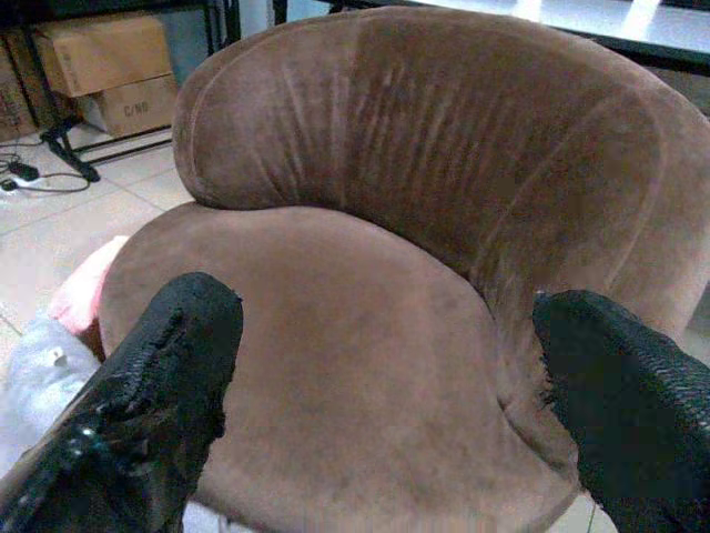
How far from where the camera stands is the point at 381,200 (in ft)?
2.714

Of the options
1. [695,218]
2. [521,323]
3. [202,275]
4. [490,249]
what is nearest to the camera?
[202,275]

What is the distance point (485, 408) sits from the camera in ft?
1.803

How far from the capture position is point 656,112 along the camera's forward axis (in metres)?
0.534

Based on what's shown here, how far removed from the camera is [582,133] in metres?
0.571

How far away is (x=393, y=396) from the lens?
21.04 inches

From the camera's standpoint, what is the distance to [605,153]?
0.534 m

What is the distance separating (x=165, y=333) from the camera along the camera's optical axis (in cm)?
7.3

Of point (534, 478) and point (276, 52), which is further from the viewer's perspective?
point (276, 52)

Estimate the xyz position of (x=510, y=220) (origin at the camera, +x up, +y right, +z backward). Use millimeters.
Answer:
(60, 222, -641)

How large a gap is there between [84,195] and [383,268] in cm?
132.5

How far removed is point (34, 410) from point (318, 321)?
33.6 cm

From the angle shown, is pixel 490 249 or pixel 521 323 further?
pixel 490 249

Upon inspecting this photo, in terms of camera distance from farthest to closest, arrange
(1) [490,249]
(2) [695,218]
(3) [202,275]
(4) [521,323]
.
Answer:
(1) [490,249] > (4) [521,323] > (2) [695,218] > (3) [202,275]

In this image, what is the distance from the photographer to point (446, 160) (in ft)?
2.378

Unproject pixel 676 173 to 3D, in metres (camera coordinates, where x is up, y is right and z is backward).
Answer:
(0.093, 0.336, -0.471)

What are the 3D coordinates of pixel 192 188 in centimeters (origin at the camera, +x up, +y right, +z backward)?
(13.9, -30.2, -84.6)

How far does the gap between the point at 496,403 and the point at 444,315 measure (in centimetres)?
14.8

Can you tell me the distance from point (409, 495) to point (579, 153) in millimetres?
448

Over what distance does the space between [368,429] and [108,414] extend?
47.4 cm

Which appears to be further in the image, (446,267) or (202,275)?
(446,267)

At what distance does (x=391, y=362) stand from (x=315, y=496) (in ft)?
0.595

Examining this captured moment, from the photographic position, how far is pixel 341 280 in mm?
681
